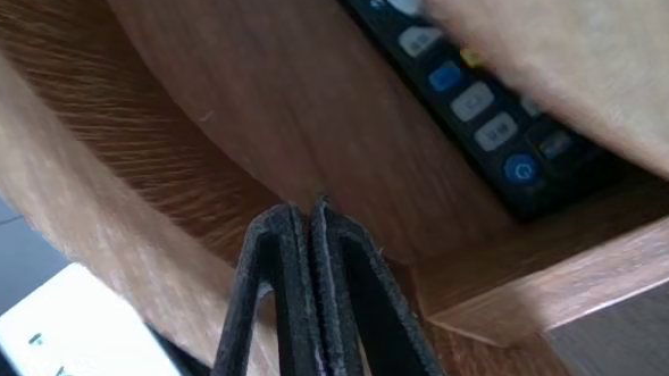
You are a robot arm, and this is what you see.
The point at x=314, y=178 appears at a camera distance of 8.1 in.
As the crow flies, the point at x=591, y=50 to the open drawer at pixel x=49, y=147 is 3.6 in.
The Euclidean distance from the point at x=314, y=178 to the point at x=56, y=174 measures 3.5 in.
Between the open drawer at pixel x=49, y=147 and the point at x=501, y=319, the one that lies farther from the camera is the point at x=501, y=319.
Checking the point at x=591, y=50 against the point at x=466, y=153, the one with less depth is the point at x=591, y=50.
Measured from the camera, the point at x=33, y=57 is 5.5 in away.
The distance separating the point at x=466, y=153 and the point at x=501, y=319 is roughly 2.3 in.
